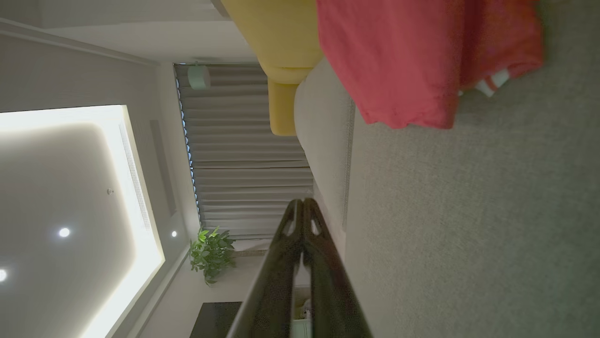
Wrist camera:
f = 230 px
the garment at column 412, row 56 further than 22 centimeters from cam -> no
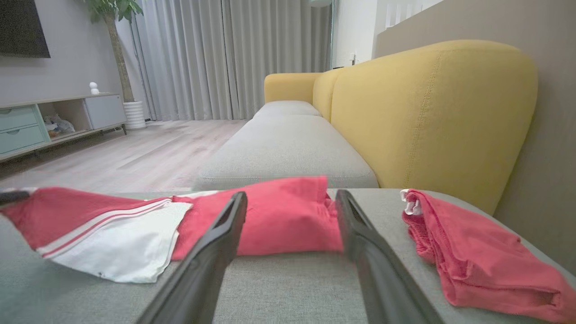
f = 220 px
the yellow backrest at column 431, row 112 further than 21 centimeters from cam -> yes
